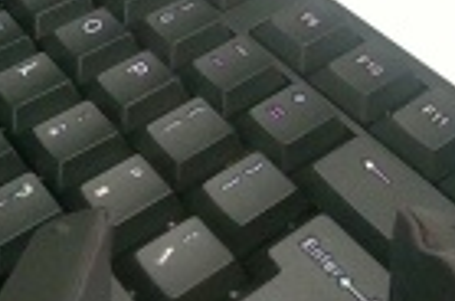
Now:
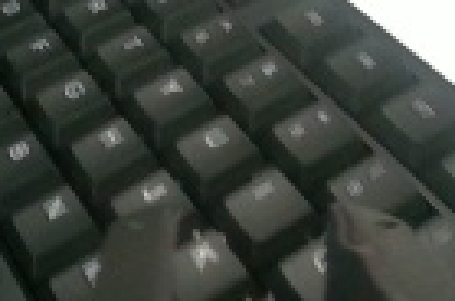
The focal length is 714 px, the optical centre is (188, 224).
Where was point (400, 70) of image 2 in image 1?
out of view
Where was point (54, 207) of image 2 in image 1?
out of view
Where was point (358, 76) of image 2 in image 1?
out of view
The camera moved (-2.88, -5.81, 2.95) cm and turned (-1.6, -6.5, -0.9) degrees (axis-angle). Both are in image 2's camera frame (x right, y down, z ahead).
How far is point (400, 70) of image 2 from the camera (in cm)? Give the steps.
Same point in image 1: out of view, so can't triangulate
Estimated depth ≈ 16.0 cm
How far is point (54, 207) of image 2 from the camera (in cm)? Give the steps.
Same point in image 1: out of view, so can't triangulate
Estimated depth ≈ 15.0 cm
